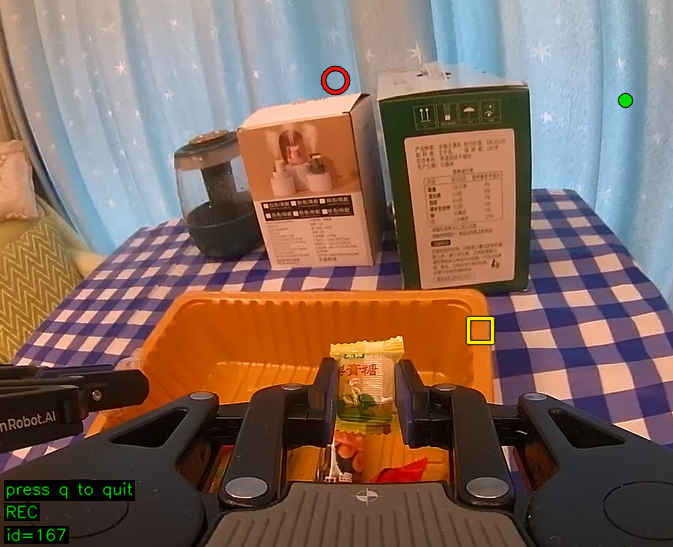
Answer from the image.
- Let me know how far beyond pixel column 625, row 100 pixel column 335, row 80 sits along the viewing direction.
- 22.5 cm
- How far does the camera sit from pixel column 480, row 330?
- 26.7 cm
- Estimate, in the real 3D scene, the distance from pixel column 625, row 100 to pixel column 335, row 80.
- 53.5 cm
